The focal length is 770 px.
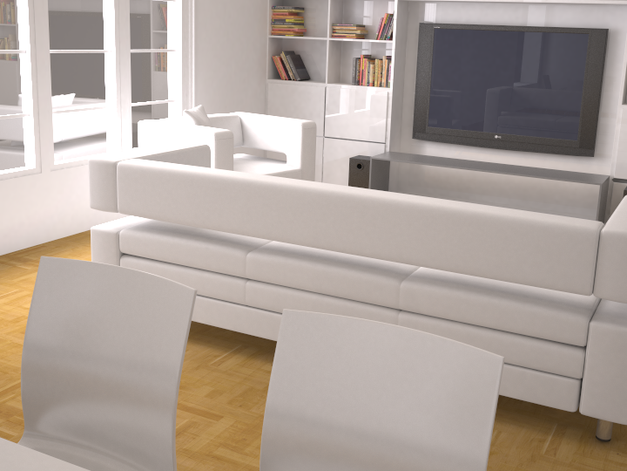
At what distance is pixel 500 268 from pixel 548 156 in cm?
416

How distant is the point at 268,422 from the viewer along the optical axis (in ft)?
5.37

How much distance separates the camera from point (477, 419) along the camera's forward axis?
4.75ft

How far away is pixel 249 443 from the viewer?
9.55 feet

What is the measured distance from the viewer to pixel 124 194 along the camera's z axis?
3764 millimetres

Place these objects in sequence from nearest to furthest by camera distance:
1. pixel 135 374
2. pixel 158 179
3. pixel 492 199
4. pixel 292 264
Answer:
pixel 135 374 < pixel 292 264 < pixel 158 179 < pixel 492 199

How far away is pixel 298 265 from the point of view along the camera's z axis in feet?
11.1

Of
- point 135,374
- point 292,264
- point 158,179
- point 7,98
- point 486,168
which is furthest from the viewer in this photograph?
point 486,168

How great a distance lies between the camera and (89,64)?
558 cm

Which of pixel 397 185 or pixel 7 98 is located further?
pixel 397 185

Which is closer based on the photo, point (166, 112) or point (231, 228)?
point (231, 228)

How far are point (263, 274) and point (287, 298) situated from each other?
16 centimetres

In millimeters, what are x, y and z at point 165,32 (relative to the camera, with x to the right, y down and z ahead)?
(-1202, -1650, 6266)

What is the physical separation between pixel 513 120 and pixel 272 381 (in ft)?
18.5

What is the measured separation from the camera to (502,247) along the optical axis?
293 centimetres

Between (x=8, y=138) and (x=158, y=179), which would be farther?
(x=8, y=138)

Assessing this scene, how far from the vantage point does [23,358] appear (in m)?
1.95

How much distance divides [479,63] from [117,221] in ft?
13.2

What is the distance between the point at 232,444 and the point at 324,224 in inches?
38.0

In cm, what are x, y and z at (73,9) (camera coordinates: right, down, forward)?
(-167, -157, 537)

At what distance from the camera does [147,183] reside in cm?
368

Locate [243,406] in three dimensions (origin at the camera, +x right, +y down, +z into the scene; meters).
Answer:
(-0.29, 0.70, 3.18)

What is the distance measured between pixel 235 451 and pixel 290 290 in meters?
0.82
